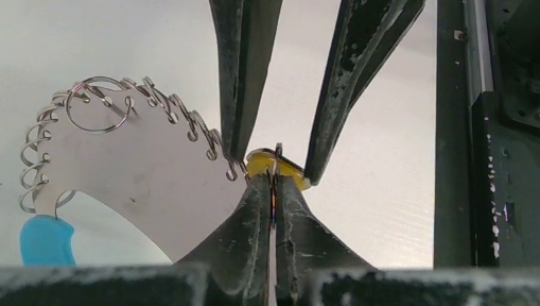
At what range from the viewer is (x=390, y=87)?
367mm

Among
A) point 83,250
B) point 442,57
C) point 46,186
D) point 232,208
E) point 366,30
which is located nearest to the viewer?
point 366,30

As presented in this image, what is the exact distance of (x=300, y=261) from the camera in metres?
0.08

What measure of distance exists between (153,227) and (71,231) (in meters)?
0.09

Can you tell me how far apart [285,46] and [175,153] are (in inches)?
8.97

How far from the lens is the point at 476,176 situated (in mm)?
336

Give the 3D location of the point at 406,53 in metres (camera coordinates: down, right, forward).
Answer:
(-0.087, 0.120, 0.395)

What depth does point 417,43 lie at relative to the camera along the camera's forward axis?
40.6cm

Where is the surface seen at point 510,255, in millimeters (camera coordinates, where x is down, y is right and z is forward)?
(65, 154, 290)

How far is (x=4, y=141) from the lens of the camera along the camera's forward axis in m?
0.28

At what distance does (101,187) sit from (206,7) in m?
0.24

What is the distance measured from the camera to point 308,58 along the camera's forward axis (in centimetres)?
37.0

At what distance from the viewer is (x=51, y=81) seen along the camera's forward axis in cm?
31.7

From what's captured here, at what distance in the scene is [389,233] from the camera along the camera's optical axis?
0.29m

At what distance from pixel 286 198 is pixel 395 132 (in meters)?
0.24

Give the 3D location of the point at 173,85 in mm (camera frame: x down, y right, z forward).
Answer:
(-49, -70, 332)

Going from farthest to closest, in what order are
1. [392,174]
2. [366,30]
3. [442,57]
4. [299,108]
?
[442,57] → [299,108] → [392,174] → [366,30]

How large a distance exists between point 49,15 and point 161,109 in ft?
0.80

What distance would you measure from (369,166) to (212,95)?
0.12 m

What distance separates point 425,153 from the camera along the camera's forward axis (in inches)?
13.11

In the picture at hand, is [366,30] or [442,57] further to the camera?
[442,57]

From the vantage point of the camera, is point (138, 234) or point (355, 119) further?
point (355, 119)
